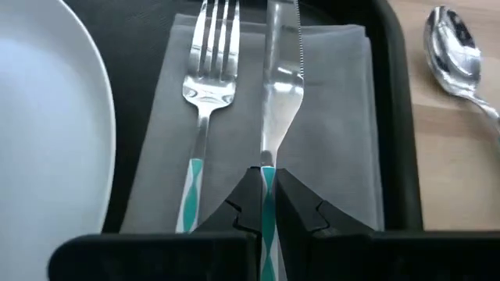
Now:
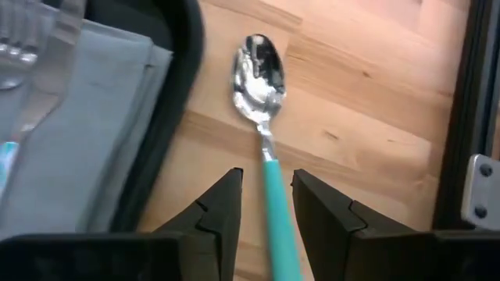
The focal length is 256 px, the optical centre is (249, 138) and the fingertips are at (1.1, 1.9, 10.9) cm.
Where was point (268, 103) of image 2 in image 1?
[475, 73]
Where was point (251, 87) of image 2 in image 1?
[453, 60]
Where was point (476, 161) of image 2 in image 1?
out of view
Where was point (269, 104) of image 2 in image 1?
[477, 74]
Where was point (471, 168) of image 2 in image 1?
out of view
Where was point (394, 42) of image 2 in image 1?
out of view
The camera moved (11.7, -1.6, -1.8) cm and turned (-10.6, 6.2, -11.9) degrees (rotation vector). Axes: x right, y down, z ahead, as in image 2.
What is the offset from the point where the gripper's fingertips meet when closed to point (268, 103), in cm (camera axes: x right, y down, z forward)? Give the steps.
Same point in image 1: (475, 73)
Lens distortion: small
Without the rotation = (475, 73) rotated by (10.6, -6.2, 11.9) degrees = (451, 73)
Shift in x = 451 - 268 = 183 px
Pixels from centre = 451 - 249 = 202 px
Depth = (focal length * move right - pixels from centre * move ahead) / shift = (256 * 11.7 - 202 * (-1.8)) / 183 = (2995.2 - (-363.6)) / 183 = 3358.8 / 183 = 18.4 cm
Right of the camera = (x - centre x) * depth / focal length = (268 - 249) * 18.4 / 256 = 1.4 cm
Down from the camera = (y - centre y) * depth / focal length = (103 - 138) * 18.4 / 256 = -2.5 cm
From the fingertips = (right, down, depth) - fingertips = (1.4, -2.5, 18.4) - (1.1, 1.9, 10.9) = (0.3, -4.4, 7.5) cm
Between the fingers? no
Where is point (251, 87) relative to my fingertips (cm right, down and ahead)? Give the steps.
Same point in image 1: (453, 60)
Lens distortion: small
Without the rotation = (453, 60) rotated by (10.6, -6.2, 11.9) degrees = (437, 55)
Shift in x = 437 - 251 = 186 px
Pixels from centre = 437 - 249 = 188 px
Depth = (focal length * move right - pixels from centre * move ahead) / shift = (256 * 11.7 - 188 * (-1.8)) / 186 = (2995.2 - (-338.4)) / 186 = 3333.6 / 186 = 17.9 cm
Right of the camera = (x - centre x) * depth / focal length = (251 - 249) * 17.9 / 256 = 0.1 cm
Down from the camera = (y - centre y) * depth / focal length = (87 - 138) * 17.9 / 256 = -3.6 cm
From the fingertips = (right, down, depth) - fingertips = (0.1, -3.6, 17.9) - (1.1, 1.9, 10.9) = (-1.0, -5.5, 7.0) cm
Between the fingers? no
